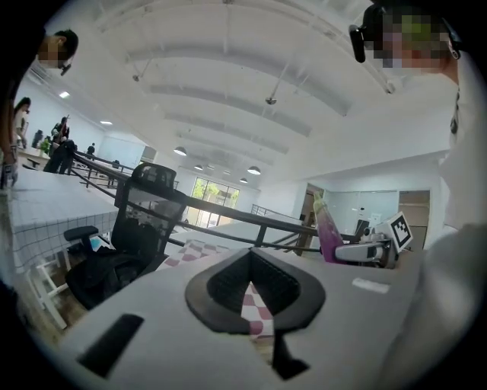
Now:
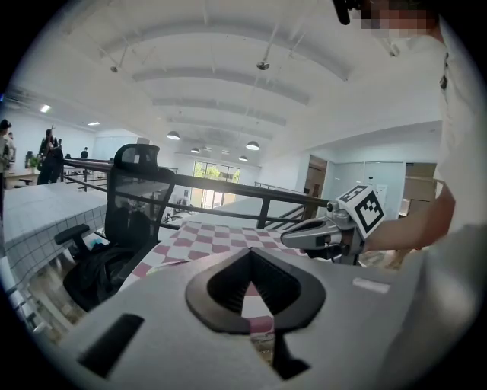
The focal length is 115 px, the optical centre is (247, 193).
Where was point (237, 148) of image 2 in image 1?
[238, 170]
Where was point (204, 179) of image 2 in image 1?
[210, 202]
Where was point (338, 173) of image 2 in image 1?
[334, 201]
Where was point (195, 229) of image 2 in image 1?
[199, 248]
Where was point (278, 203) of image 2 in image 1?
[273, 231]
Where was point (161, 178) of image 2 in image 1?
[173, 198]
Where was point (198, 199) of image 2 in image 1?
[194, 215]
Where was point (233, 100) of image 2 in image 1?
[241, 126]
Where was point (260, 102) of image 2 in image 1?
[265, 130]
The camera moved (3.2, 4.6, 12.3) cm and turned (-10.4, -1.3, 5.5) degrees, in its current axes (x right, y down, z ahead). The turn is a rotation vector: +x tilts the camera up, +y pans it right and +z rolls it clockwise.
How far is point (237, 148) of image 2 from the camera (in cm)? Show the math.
In image 1: (238, 170)
Lens distortion: small
Without the rotation = (238, 170) rotated by (10.4, 1.3, -5.5) degrees = (237, 148)
Shift in x = 237 - 237 = 0 px, too small to triangulate
Depth ≈ 585.1 cm
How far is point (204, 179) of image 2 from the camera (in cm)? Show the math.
In image 1: (210, 202)
Lens distortion: small
Without the rotation = (210, 202) rotated by (10.4, 1.3, -5.5) degrees = (213, 184)
Shift in x = 213 - 204 = 9 px, too small to triangulate
Depth ≈ 77.4 cm
